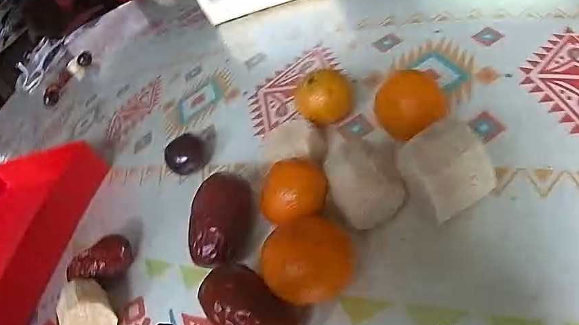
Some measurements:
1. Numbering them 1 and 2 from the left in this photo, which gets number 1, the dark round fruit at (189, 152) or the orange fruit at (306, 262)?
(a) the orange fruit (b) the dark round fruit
b
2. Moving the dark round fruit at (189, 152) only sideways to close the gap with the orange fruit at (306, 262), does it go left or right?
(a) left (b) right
b
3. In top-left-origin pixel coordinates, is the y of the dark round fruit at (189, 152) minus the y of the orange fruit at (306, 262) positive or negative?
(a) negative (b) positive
a
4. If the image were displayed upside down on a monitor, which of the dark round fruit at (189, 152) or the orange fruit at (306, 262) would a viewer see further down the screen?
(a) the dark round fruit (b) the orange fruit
a
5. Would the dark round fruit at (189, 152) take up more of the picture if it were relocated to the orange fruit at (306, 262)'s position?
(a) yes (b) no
a
